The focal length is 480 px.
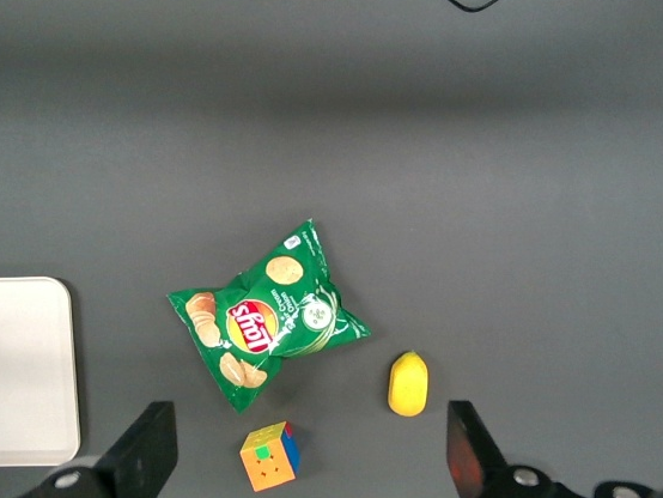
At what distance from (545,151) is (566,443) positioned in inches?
14.94

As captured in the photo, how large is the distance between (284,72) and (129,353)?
407mm

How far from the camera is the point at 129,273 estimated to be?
60.8 cm

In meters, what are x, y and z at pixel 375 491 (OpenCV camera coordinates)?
(0.058, 0.319, 0.629)

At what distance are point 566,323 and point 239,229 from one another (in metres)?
0.432

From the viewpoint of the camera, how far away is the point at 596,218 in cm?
59.1

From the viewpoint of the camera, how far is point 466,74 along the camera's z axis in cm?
57.8

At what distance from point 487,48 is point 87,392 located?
66.5 cm

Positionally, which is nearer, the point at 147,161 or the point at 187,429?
the point at 147,161

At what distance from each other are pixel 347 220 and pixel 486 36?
279 mm

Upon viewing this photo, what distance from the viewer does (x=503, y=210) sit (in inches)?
23.25

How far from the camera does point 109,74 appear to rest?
1.920ft

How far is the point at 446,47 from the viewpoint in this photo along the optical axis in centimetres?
57.5

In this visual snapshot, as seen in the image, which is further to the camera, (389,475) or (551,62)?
(389,475)

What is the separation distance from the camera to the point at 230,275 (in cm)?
60.7

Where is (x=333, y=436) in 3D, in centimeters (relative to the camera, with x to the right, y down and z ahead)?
(0.2, 24.5, 62.4)

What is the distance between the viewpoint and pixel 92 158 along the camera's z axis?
0.595m

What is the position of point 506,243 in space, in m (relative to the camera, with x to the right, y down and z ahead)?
(0.220, -0.007, 0.594)

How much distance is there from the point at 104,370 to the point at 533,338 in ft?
1.814

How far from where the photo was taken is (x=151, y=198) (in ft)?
1.962
